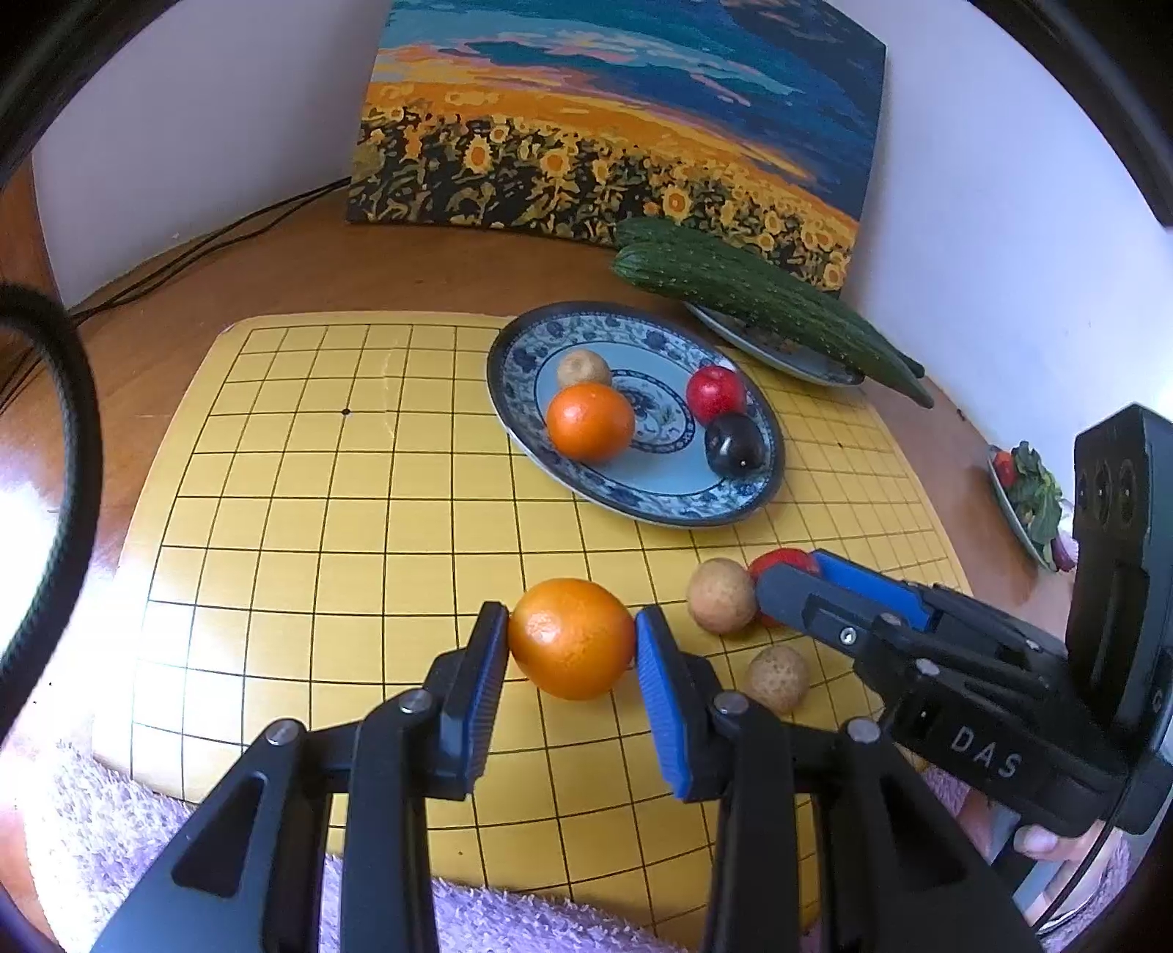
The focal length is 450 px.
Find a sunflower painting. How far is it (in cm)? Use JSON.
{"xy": [608, 124], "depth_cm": 27.1}
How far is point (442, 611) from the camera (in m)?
0.14
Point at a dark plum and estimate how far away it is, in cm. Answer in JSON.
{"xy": [733, 445], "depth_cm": 17.9}
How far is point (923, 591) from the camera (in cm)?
12.9
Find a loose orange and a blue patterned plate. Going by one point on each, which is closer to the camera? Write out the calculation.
Loose orange: pixel (571, 638), depth: about 10.8 cm
Blue patterned plate: pixel (663, 506), depth: about 17.4 cm
Depths: 10.8 < 17.4
Closer to the camera: loose orange
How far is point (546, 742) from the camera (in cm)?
12.0
